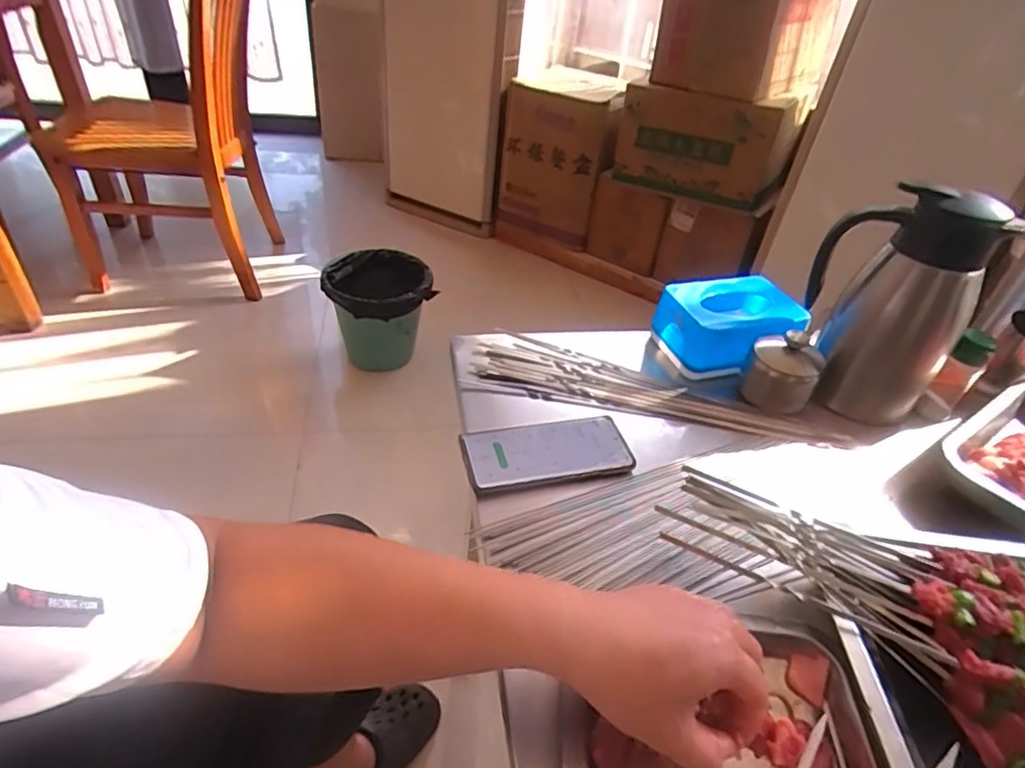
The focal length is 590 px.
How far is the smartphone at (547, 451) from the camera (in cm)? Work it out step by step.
Edge pixels: (465, 466), (625, 441)
Physical size parallel to the image plane ≈ 16.1 cm
Apparent size = √((625 − 465)² + (466 − 441)²) = 162 px
Distance from the camera = focal length × physical size / apparent size = 590 × 16.1 / 162 = 58.6 cm
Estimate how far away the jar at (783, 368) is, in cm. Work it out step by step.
Edge pixels: (742, 374), (820, 374)
Physical size parallel to the image plane ≈ 8.9 cm
Apparent size = 820 − 742 = 78 px
Distance from the camera = focal length × physical size / apparent size = 590 × 8.9 / 78 = 67.3 cm
